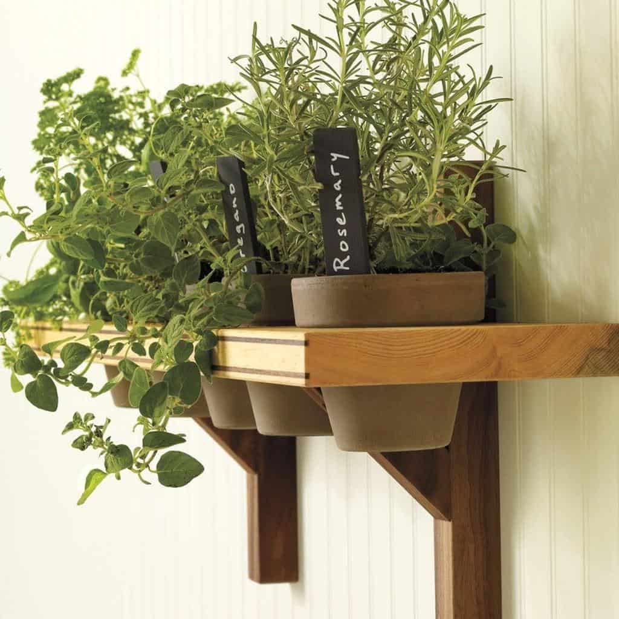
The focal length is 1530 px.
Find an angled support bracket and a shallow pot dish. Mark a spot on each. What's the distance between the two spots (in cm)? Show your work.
Angled support bracket: at (266, 499), depth ≈ 177.7 cm
Shallow pot dish: at (390, 309), depth ≈ 115.8 cm
Gap across the image ≈ 24.7 cm
Depth gap = 177.7 - 115.8 = 61.9 cm
Straight-line distance = √(gap across the image² + depth gap²) = √(24.7² + 61.9²) = 66.6 cm
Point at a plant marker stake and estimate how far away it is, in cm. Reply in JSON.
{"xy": [341, 201], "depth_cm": 116.2}
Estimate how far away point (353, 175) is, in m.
1.156
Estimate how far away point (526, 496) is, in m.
1.291
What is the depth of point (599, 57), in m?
1.183
